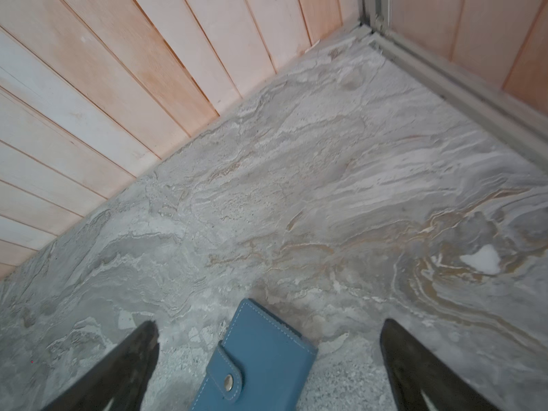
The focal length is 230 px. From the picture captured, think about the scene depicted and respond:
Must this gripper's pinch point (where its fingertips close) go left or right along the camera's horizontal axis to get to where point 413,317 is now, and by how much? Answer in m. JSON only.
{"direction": "right", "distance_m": 0.105}

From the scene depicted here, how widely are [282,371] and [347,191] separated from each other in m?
0.155

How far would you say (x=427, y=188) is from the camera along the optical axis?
201 mm

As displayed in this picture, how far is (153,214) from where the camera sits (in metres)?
0.338

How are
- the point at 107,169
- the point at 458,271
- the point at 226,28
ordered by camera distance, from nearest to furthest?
1. the point at 458,271
2. the point at 226,28
3. the point at 107,169

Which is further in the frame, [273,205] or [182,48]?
[182,48]

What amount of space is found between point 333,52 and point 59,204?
1.791ft

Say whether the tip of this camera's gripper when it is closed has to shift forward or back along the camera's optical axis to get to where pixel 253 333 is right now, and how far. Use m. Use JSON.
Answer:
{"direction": "forward", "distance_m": 0.095}

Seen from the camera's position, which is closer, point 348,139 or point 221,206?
point 348,139

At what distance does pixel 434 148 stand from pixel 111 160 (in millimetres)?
475

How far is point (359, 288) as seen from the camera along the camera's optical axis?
0.192 m

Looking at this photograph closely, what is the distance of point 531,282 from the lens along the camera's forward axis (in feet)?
0.505

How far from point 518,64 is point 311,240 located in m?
0.251

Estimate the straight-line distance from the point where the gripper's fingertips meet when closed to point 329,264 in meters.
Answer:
0.126

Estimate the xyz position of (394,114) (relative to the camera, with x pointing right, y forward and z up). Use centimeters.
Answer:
(12.5, 24.3, 8.9)

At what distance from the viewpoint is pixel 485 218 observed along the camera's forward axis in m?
0.177

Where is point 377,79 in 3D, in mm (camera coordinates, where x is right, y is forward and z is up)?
(121, 270, 138)

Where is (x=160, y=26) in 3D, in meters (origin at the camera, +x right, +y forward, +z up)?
(-0.150, 0.295, 0.222)

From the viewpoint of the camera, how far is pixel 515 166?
0.182 m

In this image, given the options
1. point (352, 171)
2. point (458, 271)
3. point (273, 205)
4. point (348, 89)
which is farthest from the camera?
point (348, 89)

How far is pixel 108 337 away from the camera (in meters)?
0.279

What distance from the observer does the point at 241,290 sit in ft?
0.765

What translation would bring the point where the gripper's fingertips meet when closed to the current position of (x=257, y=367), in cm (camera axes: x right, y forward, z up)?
(-1.0, 8.4, -6.8)

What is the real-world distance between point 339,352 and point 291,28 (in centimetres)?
39.5

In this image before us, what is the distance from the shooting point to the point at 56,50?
278mm

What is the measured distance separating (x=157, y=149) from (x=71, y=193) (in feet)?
0.602

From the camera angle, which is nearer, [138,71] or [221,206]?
[221,206]
